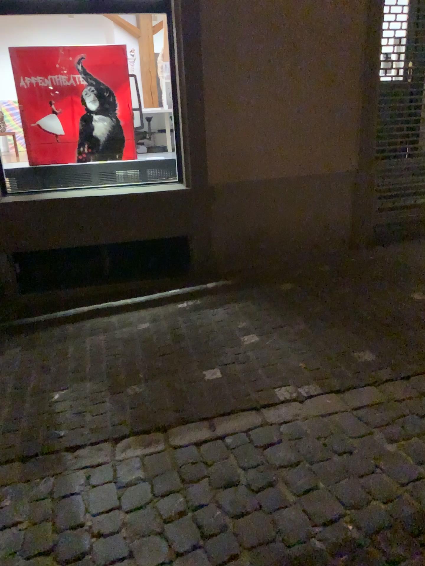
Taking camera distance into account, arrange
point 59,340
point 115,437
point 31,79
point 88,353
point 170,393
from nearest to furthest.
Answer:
1. point 115,437
2. point 170,393
3. point 88,353
4. point 59,340
5. point 31,79

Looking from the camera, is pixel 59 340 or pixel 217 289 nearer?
pixel 59 340

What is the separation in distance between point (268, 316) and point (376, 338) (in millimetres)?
761

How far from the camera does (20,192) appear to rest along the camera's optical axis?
151 inches

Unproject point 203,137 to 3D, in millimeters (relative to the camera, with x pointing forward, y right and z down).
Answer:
(3785, -64, -1128)

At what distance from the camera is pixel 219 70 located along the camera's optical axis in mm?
3656

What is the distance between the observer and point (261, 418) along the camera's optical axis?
2.33m

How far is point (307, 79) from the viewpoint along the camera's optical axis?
12.6ft

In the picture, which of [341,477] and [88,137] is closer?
[341,477]

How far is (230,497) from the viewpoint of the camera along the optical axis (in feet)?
6.10

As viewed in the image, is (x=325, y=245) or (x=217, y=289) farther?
(x=325, y=245)

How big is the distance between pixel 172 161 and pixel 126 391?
7.31ft

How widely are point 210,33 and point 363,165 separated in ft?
5.68

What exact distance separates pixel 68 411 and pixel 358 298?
2.14 m

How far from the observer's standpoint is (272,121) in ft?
12.7

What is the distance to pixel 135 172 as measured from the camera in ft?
13.4

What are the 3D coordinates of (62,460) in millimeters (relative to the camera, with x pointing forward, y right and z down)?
(2188, -697, 854)

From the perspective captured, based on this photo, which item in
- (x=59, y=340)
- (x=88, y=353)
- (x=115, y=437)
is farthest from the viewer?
(x=59, y=340)

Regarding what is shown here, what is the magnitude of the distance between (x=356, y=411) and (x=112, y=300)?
7.30 feet

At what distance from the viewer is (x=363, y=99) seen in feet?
13.1

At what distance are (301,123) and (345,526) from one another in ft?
10.3

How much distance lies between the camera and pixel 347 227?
432 cm

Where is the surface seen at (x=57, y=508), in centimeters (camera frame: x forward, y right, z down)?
(191, -63, 94)
